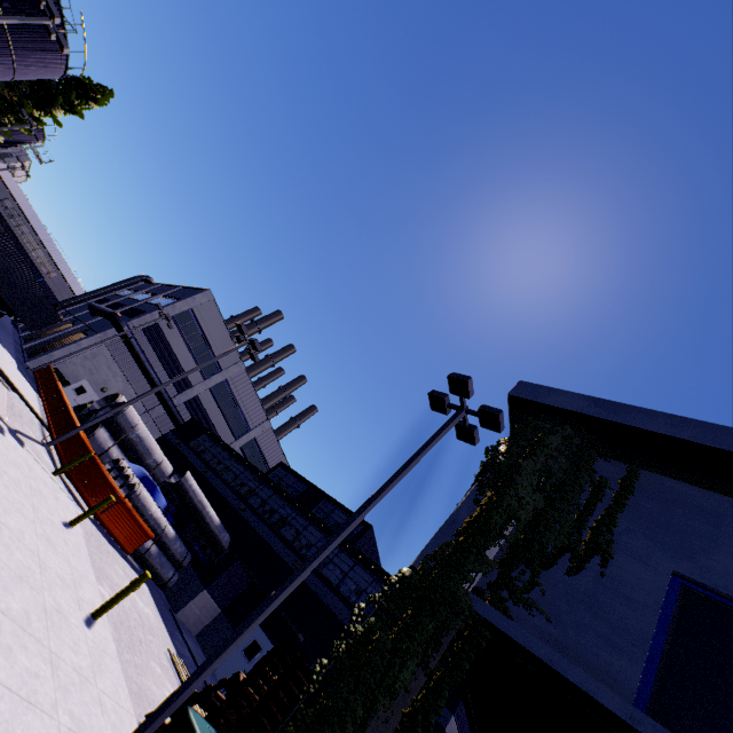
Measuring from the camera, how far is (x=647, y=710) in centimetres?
504

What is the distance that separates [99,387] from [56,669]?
3160cm

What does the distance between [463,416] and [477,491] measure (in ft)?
10.4

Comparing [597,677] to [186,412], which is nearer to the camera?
[597,677]

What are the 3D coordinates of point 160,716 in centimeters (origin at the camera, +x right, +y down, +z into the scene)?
(-335, 570, 597)

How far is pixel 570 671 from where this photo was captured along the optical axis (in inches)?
202

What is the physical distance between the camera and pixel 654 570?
6395mm

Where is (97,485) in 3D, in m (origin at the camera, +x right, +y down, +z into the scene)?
(-11.20, 4.95, 15.29)

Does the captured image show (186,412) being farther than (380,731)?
Yes

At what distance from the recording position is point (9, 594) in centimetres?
555

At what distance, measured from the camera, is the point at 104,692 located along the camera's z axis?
6301 millimetres

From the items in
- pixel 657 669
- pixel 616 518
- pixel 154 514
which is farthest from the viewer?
pixel 154 514

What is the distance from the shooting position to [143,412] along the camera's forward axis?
1331 inches

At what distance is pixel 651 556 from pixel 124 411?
81.7 ft

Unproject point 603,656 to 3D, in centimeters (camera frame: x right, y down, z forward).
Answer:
(359, 441, 556)

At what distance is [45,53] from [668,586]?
3953 centimetres

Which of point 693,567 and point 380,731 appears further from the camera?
point 693,567

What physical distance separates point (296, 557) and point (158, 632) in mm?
6978

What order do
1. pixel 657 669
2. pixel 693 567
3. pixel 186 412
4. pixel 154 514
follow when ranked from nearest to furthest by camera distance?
pixel 657 669
pixel 693 567
pixel 154 514
pixel 186 412

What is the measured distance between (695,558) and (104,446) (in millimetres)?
24998

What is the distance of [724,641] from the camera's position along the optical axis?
5.48 meters

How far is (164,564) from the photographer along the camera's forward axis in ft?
60.4

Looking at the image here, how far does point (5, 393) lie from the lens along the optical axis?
15609 mm
